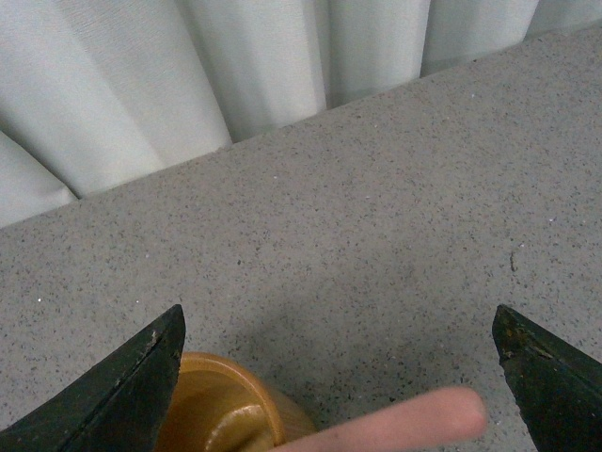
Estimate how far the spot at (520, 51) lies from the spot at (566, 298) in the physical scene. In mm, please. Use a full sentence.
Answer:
The spot at (520, 51) lies at a distance from the spot at (566, 298) of about 281 millimetres.
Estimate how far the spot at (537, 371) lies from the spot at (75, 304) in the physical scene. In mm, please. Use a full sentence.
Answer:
The spot at (537, 371) lies at a distance from the spot at (75, 304) of about 340 millimetres.
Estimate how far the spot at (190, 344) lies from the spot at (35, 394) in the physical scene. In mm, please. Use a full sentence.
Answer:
The spot at (190, 344) lies at a distance from the spot at (35, 394) of about 124 millimetres.
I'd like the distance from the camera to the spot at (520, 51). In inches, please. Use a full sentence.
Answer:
The range from the camera to the spot at (520, 51) is 15.8 inches.
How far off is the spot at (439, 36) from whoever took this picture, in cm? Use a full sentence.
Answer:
The spot at (439, 36) sits 43.7 centimetres from the camera.
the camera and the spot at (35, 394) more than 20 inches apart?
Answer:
No.
